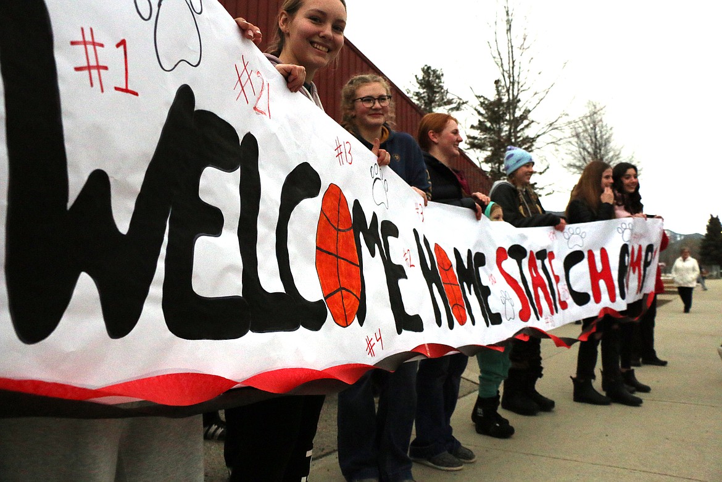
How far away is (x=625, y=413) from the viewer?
426 centimetres

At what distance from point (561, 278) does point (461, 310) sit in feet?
5.06

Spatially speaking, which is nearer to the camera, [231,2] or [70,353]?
[70,353]

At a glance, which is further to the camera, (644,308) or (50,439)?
(644,308)

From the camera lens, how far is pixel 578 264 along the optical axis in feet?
14.4

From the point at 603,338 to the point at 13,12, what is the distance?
4509 millimetres

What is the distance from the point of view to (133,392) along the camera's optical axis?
1.13 m

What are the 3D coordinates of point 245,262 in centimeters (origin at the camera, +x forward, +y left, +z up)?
(155, 31, -6)

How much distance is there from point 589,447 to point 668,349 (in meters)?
5.01

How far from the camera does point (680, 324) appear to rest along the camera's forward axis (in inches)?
439

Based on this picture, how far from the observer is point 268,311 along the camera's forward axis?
1596mm

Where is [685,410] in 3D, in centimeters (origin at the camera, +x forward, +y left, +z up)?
(436, -243, -127)

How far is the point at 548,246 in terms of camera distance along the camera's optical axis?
13.7ft

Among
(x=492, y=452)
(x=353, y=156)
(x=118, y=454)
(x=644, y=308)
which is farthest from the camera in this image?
(x=644, y=308)

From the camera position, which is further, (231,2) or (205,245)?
(231,2)

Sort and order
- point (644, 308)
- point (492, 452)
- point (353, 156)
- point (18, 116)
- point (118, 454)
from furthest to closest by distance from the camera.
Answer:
point (644, 308) > point (492, 452) > point (353, 156) > point (118, 454) > point (18, 116)

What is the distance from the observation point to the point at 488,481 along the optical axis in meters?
2.95

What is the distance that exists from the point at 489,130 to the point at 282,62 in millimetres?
23821

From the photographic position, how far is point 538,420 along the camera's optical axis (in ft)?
13.6

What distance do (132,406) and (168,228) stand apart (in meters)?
0.39

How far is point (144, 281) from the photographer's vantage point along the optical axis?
124 cm

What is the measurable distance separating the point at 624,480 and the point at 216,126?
8.60 feet

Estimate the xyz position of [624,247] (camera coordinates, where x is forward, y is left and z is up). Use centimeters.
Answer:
(479, -217, -5)
